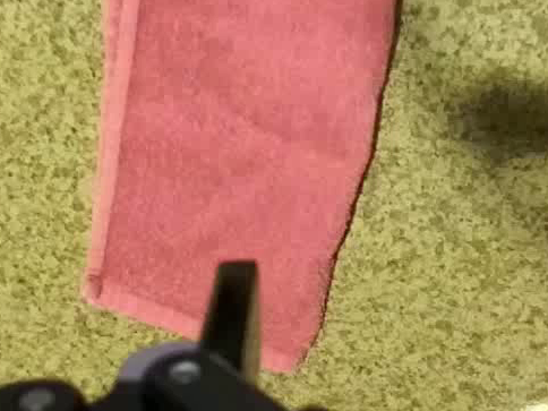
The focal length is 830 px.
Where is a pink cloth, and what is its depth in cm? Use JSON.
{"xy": [249, 1], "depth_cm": 42.2}
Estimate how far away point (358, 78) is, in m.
0.430
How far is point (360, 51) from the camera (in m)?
0.424
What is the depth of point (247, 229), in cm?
48.0
